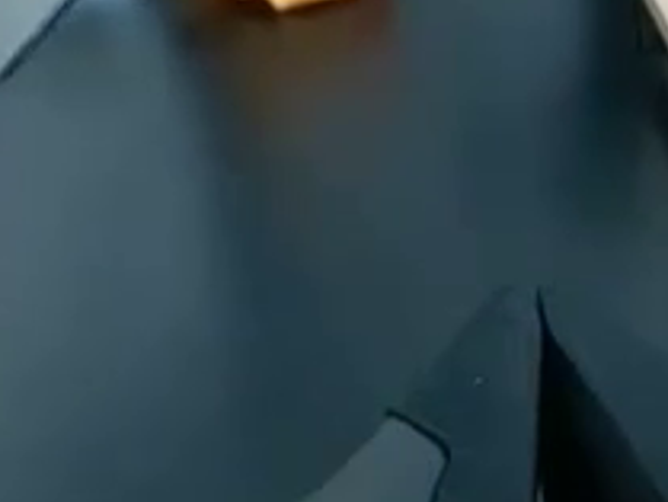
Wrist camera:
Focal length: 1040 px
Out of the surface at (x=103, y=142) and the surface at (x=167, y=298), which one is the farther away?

The surface at (x=103, y=142).

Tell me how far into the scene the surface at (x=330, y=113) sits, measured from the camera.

48.2 cm.

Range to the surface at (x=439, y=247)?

39.5 cm.

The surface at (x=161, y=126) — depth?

50.5 cm.

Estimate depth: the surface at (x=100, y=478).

34.8 cm.

